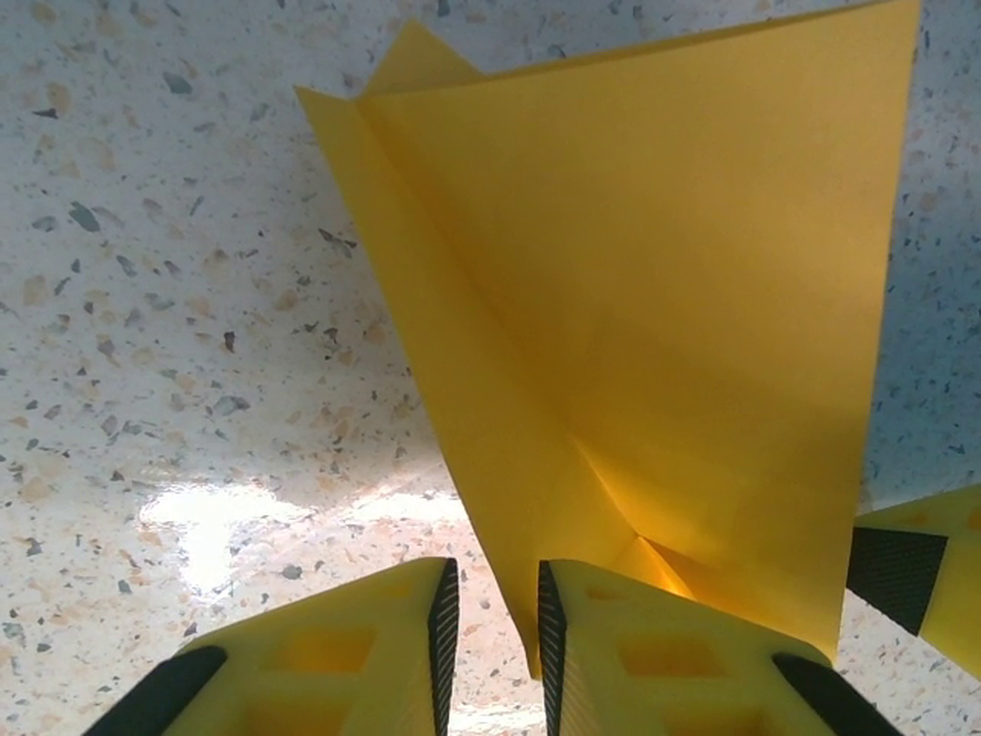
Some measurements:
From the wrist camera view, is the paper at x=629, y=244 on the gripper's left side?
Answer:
No
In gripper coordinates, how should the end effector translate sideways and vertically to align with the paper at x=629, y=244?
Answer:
Right: 2 centimetres / up: 5 centimetres
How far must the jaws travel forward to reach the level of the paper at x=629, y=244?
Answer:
About 2 centimetres
